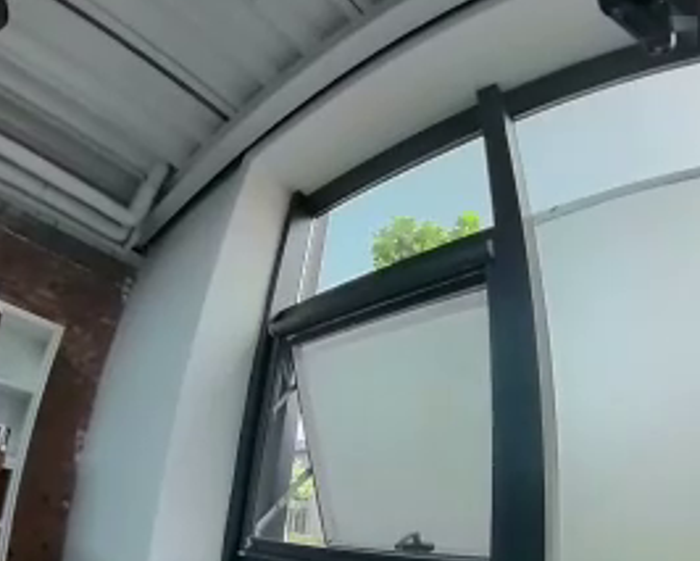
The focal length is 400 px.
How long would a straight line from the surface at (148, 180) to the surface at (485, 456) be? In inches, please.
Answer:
86.5
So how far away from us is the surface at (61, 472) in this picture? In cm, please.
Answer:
160.9
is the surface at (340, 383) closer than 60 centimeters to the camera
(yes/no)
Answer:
no
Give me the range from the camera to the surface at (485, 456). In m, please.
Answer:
0.870
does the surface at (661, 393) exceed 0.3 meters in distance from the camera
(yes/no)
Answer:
yes
